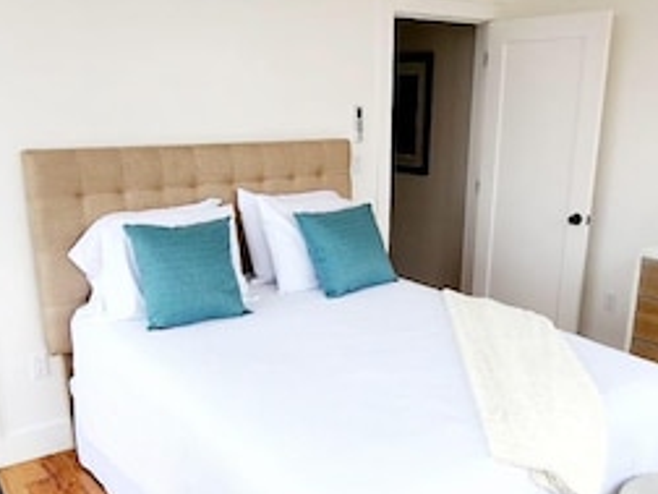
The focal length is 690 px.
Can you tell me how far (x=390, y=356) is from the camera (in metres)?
2.20

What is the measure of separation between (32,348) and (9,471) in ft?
1.75

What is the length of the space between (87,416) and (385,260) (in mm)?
1415

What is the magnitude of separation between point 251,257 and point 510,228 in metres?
1.75

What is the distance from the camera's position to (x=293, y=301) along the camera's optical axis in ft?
9.33

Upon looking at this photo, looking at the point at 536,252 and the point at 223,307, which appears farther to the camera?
the point at 536,252

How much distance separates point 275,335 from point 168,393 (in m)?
0.51

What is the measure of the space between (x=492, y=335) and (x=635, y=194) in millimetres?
1881

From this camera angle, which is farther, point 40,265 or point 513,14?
point 513,14

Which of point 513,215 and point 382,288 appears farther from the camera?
point 513,215

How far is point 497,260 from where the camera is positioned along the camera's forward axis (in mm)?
4262

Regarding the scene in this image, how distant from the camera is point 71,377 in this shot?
295 cm

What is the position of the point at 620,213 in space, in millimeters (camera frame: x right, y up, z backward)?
(1607, 175, -3849)

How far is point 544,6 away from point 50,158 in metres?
2.89

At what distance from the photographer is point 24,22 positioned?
2.68 metres

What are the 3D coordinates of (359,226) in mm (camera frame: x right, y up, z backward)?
(132, 83, -3089)

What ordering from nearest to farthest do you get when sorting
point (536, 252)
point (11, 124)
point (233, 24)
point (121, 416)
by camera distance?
point (121, 416)
point (11, 124)
point (233, 24)
point (536, 252)

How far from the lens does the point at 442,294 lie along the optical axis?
115 inches

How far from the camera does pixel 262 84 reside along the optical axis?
3.35m

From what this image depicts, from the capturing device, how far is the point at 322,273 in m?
2.94

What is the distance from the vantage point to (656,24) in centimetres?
362

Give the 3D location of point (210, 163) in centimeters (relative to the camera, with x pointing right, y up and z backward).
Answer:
(-53, 36, -313)

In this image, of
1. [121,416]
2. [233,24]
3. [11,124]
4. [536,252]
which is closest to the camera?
[121,416]
